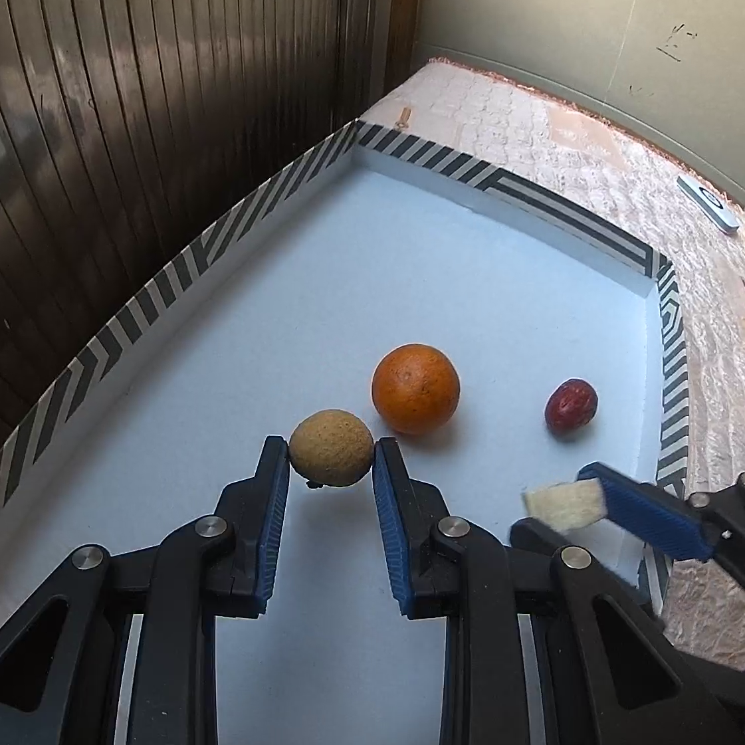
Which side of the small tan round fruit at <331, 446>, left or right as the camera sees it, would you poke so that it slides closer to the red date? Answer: Left
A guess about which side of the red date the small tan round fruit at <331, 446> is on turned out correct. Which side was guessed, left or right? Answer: Left
